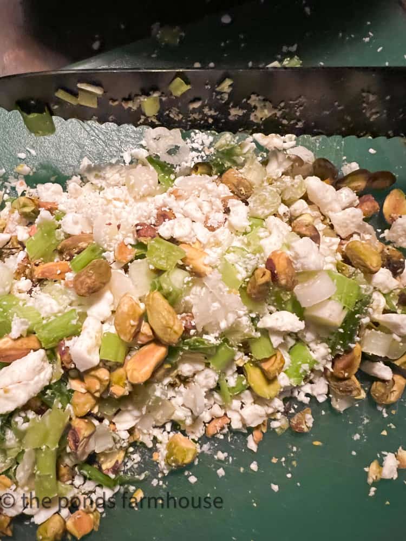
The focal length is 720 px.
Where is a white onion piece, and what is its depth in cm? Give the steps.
Location: (315, 289)
Edges: (297, 298), (332, 281)
Size in the image = sqrt((332 - 297)^2 + (298 - 281)^2) = 39 px
Actual size ≈ 1.2 cm
Distance from the camera = focal length * actual size / size in the image = 720 * 1.2 / 39 = 22.2 cm
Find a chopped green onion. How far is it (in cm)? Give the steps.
Location: (58, 329)
Edges: (39, 340), (78, 317)
Size in the image = sqrt((78 - 39)^2 + (340 - 317)^2) = 45 px
Actual size ≈ 1.4 cm
Distance from the camera = focal length * actual size / size in the image = 720 * 1.4 / 45 = 22.4 cm
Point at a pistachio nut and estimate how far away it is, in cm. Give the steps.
Location: (163, 318)
Edges: (150, 292), (175, 343)
Size in the image = sqrt((175 - 150)^2 + (343 - 292)^2) = 57 px
Actual size ≈ 1.7 cm
Distance from the camera = focal length * actual size / size in the image = 720 * 1.7 / 57 = 21.5 cm
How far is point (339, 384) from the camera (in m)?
0.235
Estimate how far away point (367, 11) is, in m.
0.271
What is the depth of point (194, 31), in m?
0.271
